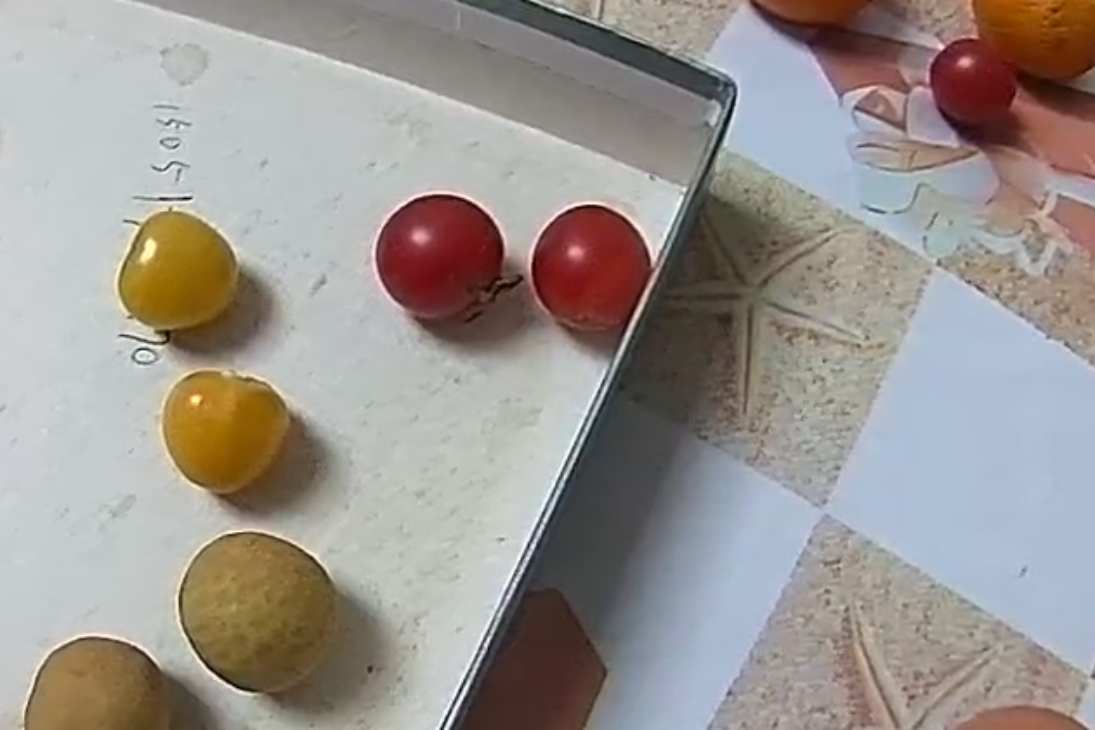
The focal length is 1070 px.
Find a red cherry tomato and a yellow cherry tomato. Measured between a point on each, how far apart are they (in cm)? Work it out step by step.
Red cherry tomato: pixel (441, 245), depth ~ 18.6 cm
Yellow cherry tomato: pixel (181, 269), depth ~ 18.7 cm
Difference across the image ~ 4.7 cm
Depth difference = 18.7 - 18.6 = 0.1 cm
Distance = sqrt(difference across the image**2 + depth difference**2) = sqrt(4.7**2 + 0.1**2) = 4.7 cm
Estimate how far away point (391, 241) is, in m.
0.189
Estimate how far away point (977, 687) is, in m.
0.182
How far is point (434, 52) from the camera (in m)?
0.209
